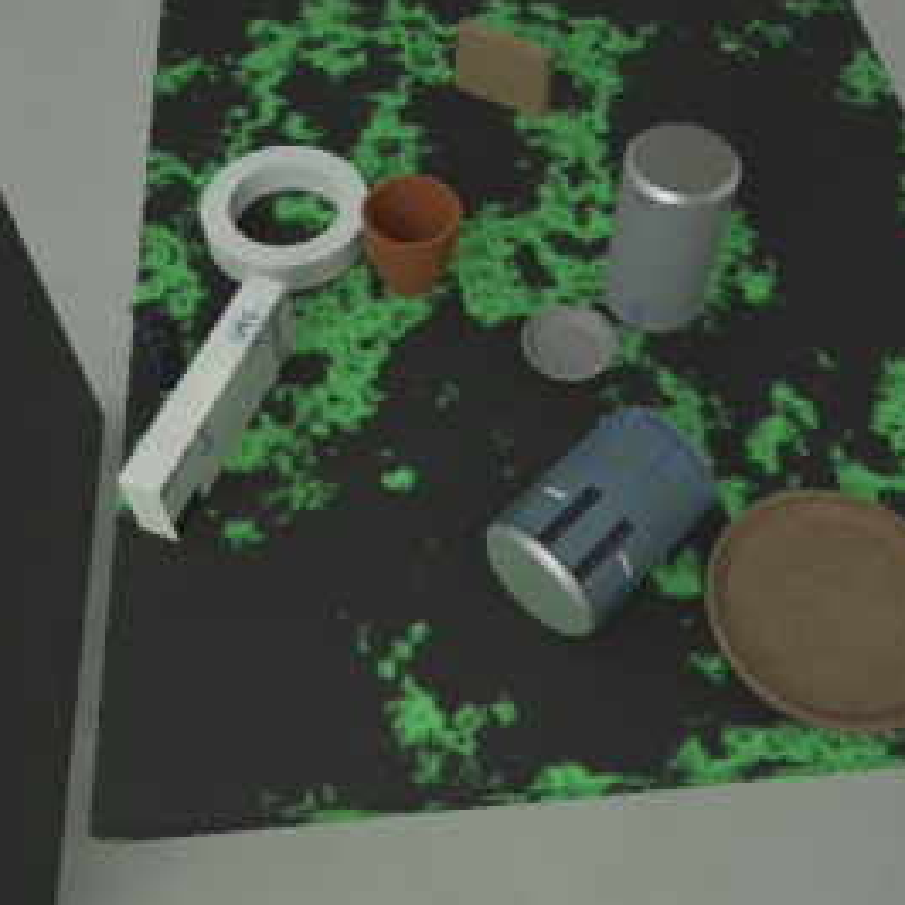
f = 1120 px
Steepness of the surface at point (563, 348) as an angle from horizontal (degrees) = 1
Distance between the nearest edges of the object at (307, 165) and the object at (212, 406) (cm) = 3
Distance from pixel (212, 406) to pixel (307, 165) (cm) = 23
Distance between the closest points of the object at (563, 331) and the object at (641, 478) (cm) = 5
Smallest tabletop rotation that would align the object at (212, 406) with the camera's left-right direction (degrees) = 69
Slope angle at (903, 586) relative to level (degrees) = 1
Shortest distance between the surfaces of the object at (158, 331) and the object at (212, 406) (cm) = 2
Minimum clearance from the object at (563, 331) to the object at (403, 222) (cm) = 6
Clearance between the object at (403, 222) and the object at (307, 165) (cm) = 1
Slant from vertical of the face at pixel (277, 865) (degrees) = 90
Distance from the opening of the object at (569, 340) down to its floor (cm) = 1
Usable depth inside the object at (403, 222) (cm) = 5
